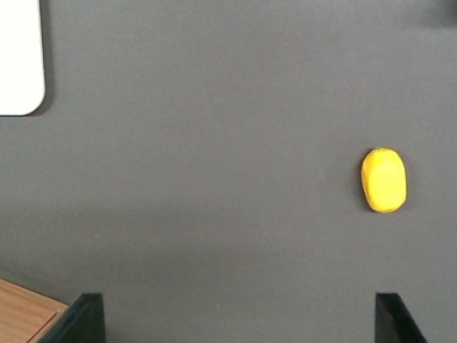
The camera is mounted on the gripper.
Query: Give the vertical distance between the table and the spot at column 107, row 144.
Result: 0 millimeters
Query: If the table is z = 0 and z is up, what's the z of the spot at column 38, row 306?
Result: 27 millimeters
